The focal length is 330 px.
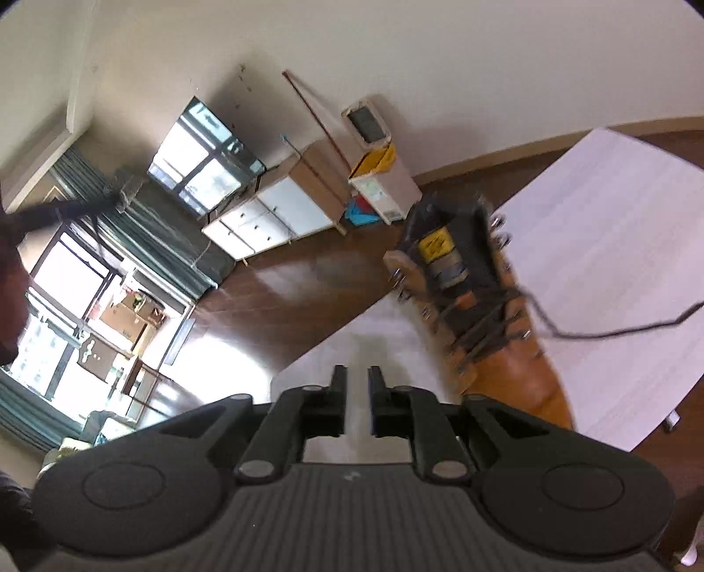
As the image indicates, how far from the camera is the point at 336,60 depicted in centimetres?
140.9

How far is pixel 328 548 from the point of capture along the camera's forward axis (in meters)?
0.040

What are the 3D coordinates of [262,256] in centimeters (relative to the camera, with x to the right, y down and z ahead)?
(-88.7, -44.0, 315.8)

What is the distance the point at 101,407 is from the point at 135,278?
5.893 feet

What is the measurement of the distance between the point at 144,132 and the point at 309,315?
2.364 meters

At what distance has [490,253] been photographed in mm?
239

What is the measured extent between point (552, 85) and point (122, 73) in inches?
119.53

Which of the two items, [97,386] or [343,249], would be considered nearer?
[343,249]

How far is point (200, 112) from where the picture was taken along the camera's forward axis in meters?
1.802

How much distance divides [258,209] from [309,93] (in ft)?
3.137

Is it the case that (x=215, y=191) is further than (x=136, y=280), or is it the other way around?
(x=136, y=280)

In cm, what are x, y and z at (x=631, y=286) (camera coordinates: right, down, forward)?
(34.8, -1.7, 29.3)

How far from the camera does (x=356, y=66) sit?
1.410m

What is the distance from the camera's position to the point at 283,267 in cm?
267.1

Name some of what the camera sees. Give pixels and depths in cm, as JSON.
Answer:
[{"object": "glossy tan boot", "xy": [501, 352], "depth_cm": 26.0}]

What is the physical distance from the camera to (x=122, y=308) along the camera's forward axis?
428.5 cm

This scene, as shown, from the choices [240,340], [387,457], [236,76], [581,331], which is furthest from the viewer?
[240,340]

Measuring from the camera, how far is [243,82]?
1665mm
